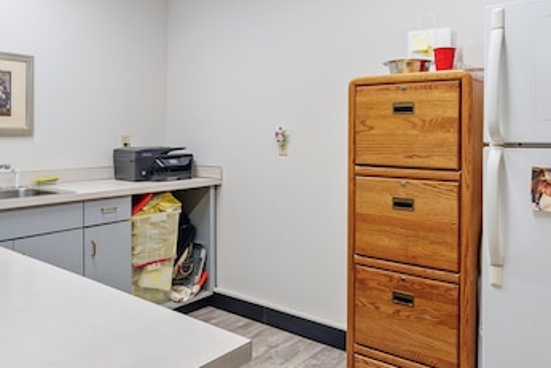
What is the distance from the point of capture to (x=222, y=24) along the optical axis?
3.48 meters

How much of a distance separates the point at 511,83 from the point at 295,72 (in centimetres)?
169

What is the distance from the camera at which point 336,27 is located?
277 centimetres

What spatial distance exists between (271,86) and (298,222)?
946mm

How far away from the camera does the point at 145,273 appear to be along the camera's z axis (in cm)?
333

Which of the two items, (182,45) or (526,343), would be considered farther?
(182,45)

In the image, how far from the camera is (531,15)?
1.47 metres

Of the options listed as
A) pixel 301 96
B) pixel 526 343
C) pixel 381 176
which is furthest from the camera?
pixel 301 96

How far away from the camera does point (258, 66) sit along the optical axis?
10.7ft

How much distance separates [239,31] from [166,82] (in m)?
0.95

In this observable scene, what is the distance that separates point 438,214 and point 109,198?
207 cm

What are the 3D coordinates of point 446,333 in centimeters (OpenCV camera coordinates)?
(69, 59, 183)

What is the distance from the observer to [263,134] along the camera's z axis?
3.27 metres

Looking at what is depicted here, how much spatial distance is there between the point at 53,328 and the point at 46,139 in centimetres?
278

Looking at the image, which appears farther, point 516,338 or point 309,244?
point 309,244

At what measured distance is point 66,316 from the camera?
985 mm

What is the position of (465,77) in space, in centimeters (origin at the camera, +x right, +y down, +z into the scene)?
(76, -42, 171)

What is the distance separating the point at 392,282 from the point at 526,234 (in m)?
0.63

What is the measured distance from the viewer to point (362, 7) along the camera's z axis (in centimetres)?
263

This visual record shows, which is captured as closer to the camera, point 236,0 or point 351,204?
point 351,204

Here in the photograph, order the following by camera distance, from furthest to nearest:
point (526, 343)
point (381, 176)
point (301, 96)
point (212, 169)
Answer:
point (212, 169)
point (301, 96)
point (381, 176)
point (526, 343)

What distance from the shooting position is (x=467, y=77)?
171 cm

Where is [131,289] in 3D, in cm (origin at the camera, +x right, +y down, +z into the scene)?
(-91, 66, 324)
